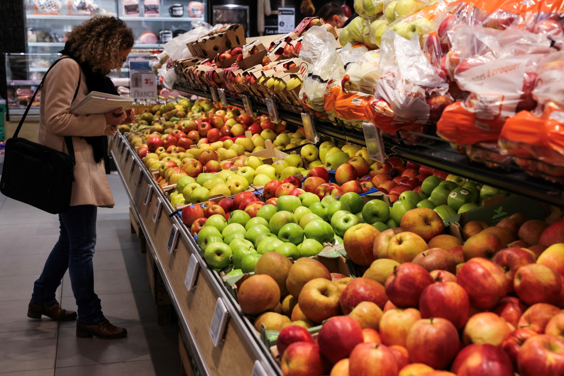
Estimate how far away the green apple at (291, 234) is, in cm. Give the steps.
Opposite edges: (279, 229), (303, 237)
True span ~ 9.5 cm
Span in the image = sqrt((303 - 279)**2 + (237 - 229)**2) = 25 px
Focal length ~ 500 px
Depth = focal length * true span / span in the image = 500 * 9.5 / 25 = 190.0 cm
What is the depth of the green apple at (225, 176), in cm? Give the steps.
Opposite edges: (223, 182), (234, 172)
True span ~ 8.7 cm
Span in the image = sqrt((234 - 223)**2 + (182 - 172)**2) = 15 px
Depth = focal length * true span / span in the image = 500 * 8.7 / 15 = 290.0 cm
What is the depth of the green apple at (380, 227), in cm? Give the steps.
Opposite edges: (371, 225), (388, 228)
True span ~ 6.1 cm
Span in the image = sqrt((388 - 371)**2 + (228 - 225)**2) = 17 px
Depth = focal length * true span / span in the image = 500 * 6.1 / 17 = 179.4 cm
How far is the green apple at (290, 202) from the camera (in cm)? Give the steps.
Opposite edges: (276, 203), (302, 204)
True span ~ 10.8 cm
Span in the image = sqrt((302 - 276)**2 + (204 - 203)**2) = 26 px
Depth = focal length * true span / span in the image = 500 * 10.8 / 26 = 207.7 cm
